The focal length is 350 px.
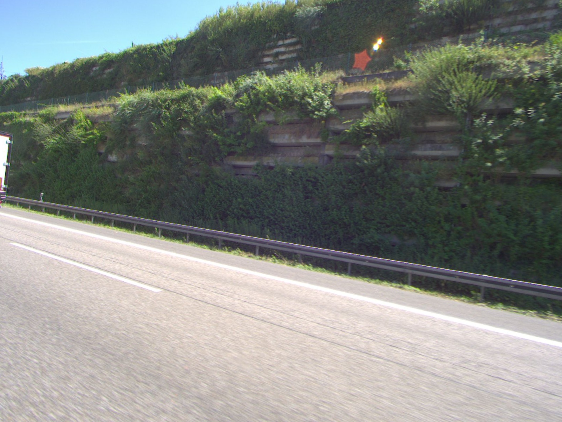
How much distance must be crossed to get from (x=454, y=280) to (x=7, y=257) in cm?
1148

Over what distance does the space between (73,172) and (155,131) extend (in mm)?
8457

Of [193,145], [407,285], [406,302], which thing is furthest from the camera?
[193,145]

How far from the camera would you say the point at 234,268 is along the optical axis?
10361mm

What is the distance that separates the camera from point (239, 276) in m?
8.78

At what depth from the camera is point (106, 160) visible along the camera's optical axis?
84.6ft

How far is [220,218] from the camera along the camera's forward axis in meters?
18.5

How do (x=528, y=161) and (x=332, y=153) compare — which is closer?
(x=528, y=161)

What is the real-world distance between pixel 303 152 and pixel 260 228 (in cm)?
447

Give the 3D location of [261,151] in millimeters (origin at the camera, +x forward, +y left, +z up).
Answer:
(18647, 1060, 3066)

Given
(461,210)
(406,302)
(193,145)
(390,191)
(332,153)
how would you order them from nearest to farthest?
(406,302) → (461,210) → (390,191) → (332,153) → (193,145)

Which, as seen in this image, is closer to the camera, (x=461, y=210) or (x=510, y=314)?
(x=510, y=314)

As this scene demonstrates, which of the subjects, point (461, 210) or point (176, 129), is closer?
point (461, 210)

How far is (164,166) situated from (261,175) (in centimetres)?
776

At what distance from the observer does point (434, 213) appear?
13.3 metres

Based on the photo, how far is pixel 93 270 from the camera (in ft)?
23.4

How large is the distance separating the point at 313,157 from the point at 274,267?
7.15 metres

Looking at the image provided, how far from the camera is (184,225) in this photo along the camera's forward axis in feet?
61.3

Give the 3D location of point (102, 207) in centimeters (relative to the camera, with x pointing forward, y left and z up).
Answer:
(2286, 1200, 25)

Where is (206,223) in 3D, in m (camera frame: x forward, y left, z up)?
(18.60, 4.07, -0.67)

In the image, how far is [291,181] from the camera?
16.8m

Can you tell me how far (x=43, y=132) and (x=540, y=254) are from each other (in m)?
35.2

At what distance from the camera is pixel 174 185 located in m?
20.7
